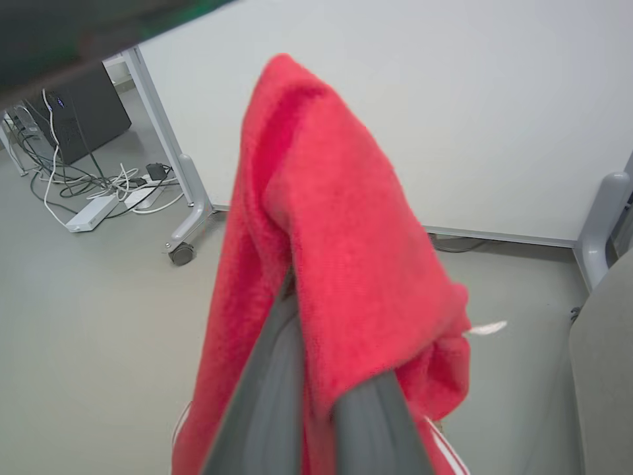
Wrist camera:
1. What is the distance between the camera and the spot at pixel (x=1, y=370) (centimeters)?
69.7
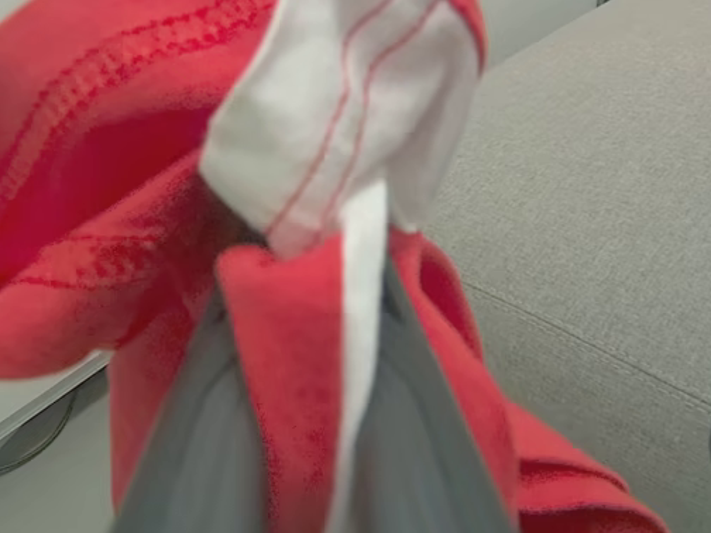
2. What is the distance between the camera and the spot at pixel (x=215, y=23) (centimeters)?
7.7
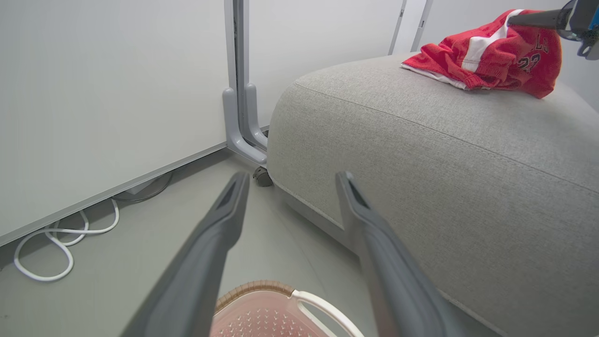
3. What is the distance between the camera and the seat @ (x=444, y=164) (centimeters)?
27.0
